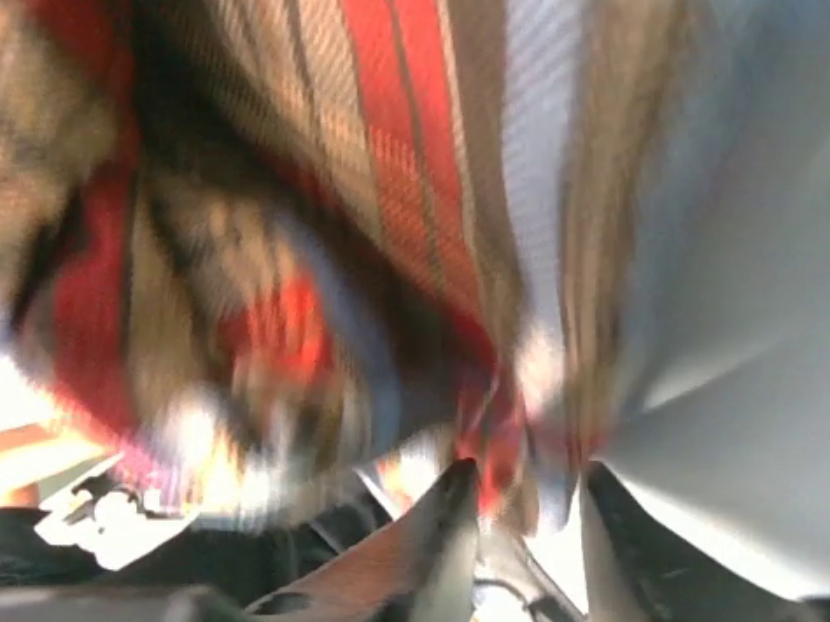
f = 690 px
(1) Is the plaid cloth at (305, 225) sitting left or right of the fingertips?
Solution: Left
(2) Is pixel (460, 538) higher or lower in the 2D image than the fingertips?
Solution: Lower
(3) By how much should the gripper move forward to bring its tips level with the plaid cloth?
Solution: 0.008 m
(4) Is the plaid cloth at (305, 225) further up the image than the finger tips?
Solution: Yes
